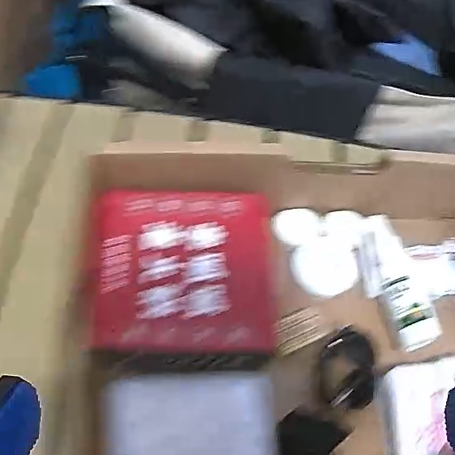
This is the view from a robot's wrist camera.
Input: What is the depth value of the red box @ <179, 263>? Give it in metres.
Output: 0.28 m.
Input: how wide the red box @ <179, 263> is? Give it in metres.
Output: 0.10 m.
